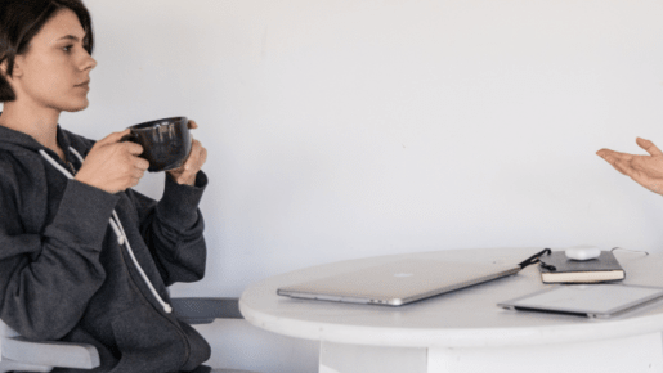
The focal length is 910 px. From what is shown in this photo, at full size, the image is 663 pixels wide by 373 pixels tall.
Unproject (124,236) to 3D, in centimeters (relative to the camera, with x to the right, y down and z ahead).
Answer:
(-37, 9, 167)

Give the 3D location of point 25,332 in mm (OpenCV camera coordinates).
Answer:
(-472, 228, 1474)

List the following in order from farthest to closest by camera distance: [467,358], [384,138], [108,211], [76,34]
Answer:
[384,138], [76,34], [108,211], [467,358]

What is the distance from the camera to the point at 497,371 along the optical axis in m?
1.20

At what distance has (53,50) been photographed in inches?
66.7

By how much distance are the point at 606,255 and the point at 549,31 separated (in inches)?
25.4

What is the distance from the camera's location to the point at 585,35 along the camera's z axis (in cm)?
198

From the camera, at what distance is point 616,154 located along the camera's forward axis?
175 cm

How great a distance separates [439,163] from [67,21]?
0.83 m

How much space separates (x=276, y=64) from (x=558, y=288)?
1001mm

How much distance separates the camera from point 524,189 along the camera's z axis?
2.02 m

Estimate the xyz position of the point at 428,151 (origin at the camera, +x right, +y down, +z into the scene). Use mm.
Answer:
(221, -81, 2056)

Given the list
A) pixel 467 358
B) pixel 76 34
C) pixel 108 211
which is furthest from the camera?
pixel 76 34

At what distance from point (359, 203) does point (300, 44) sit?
0.39 m

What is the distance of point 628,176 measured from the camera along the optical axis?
1823mm

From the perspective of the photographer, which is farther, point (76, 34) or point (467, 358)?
point (76, 34)

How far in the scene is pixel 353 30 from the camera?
2066 millimetres

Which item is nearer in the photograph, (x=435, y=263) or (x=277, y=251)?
(x=435, y=263)

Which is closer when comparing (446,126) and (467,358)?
(467,358)

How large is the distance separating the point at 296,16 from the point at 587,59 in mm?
666

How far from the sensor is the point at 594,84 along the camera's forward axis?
78.1 inches

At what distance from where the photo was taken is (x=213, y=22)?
2119mm

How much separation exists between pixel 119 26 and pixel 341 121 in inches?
21.8
